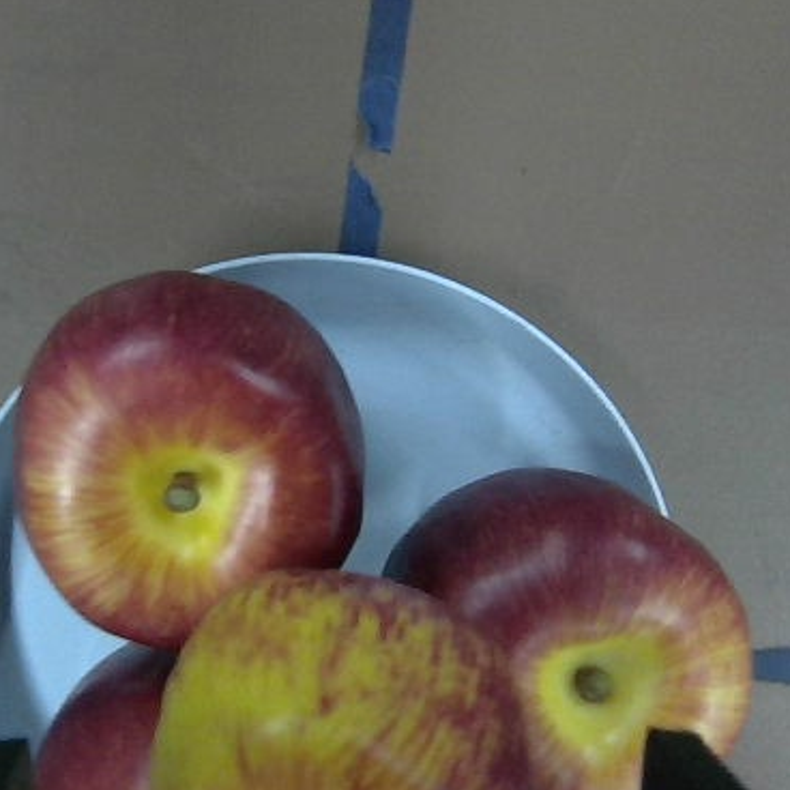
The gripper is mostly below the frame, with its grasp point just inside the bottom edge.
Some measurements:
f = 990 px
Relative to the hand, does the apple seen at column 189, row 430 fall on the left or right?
left
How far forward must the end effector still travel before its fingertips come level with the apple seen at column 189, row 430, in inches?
approximately 1.2 inches
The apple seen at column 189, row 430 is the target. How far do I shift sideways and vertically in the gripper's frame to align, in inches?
left 1.0 inches; up 2.0 inches
